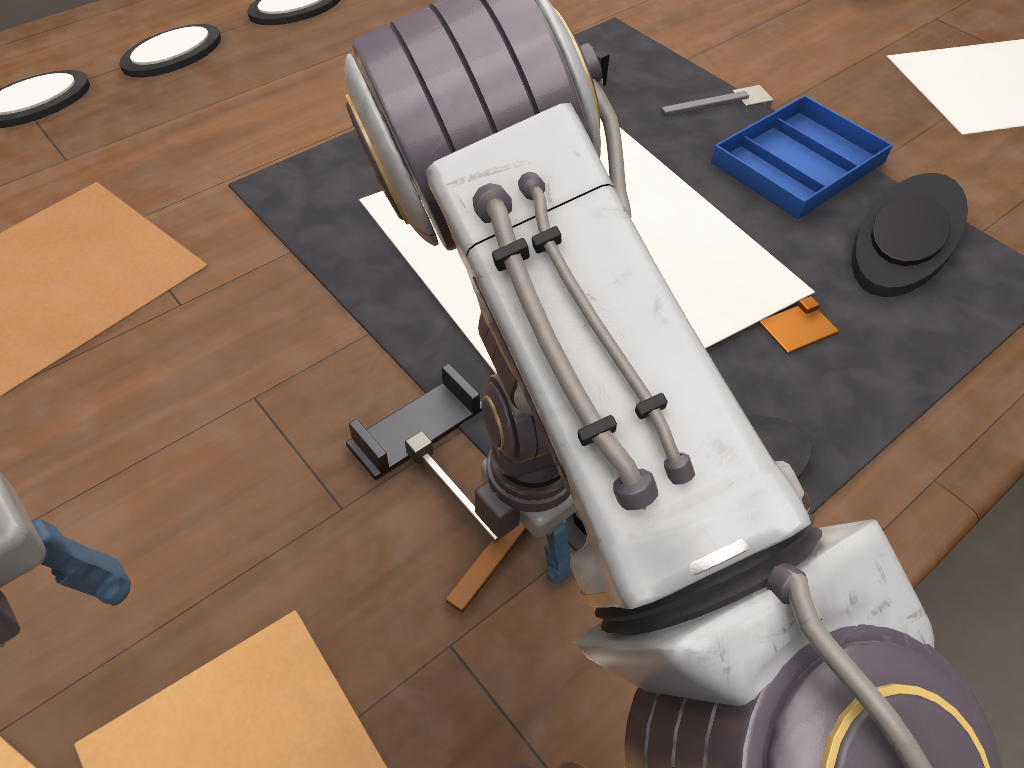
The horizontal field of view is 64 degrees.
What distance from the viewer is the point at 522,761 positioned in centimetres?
60.5

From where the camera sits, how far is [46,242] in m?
0.93

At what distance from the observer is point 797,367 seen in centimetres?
83.9

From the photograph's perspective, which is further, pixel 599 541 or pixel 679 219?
pixel 679 219

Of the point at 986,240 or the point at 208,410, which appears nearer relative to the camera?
the point at 208,410

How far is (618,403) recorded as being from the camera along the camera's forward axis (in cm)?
25.5

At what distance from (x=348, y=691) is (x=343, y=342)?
0.36 metres

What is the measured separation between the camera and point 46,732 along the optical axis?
61.0cm

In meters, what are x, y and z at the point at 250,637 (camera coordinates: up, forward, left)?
(-0.203, 0.655, 0.209)

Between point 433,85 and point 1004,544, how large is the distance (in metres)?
1.64

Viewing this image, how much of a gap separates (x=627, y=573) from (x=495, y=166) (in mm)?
141

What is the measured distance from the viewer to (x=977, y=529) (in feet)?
5.15

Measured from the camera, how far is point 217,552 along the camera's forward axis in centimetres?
70.3

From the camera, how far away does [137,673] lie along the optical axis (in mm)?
638

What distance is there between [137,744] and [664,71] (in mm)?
1041

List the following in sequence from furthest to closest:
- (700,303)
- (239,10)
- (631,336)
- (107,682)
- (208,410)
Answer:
(239,10) > (700,303) > (208,410) > (107,682) > (631,336)

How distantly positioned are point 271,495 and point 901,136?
0.93 metres

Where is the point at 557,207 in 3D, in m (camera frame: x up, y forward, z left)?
(0.059, 0.274, -0.015)

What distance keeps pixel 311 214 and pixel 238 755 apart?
0.60 m

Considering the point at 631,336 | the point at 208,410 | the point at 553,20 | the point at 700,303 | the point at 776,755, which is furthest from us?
the point at 700,303

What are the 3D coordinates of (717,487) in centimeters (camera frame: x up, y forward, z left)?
(-3.1, 24.4, -6.1)

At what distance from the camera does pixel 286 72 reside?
45.71 inches

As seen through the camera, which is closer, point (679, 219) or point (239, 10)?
point (679, 219)
